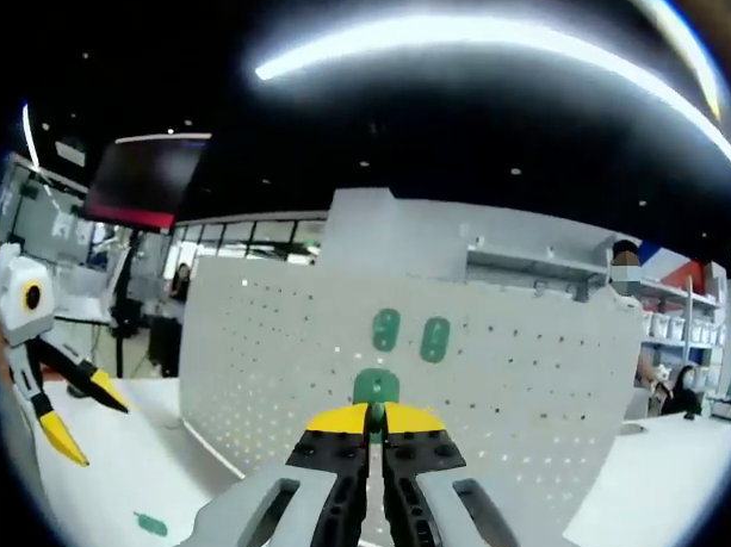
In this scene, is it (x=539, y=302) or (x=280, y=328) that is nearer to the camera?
(x=539, y=302)

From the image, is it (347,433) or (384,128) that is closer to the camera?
(347,433)

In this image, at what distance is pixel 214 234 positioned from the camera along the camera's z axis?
4773 millimetres

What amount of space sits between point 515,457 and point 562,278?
2.622 metres

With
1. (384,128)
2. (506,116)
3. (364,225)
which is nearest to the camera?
(506,116)

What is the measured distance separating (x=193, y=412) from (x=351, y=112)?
239.1cm

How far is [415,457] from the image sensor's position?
60mm

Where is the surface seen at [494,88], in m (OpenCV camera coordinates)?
(0.937, -1.410, 1.328)

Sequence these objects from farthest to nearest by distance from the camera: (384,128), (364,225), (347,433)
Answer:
(364,225)
(384,128)
(347,433)

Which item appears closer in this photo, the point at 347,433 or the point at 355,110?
the point at 347,433

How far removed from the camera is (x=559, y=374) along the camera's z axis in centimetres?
17.5

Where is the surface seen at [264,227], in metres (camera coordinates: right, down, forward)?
(-1.882, -0.876, 4.375)

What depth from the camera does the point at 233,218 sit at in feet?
15.253

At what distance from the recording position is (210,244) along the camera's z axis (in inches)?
185.53

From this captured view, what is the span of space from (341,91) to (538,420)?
2361 millimetres

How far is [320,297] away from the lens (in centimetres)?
29.4

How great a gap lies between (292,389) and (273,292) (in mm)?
130

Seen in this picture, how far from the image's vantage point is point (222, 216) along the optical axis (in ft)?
15.361

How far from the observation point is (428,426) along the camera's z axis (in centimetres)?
7.9

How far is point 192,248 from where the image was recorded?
4590 mm

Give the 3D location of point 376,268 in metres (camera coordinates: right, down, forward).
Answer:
(0.118, -0.053, 2.785)

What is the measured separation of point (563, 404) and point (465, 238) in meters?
2.625

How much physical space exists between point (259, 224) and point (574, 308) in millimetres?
4898
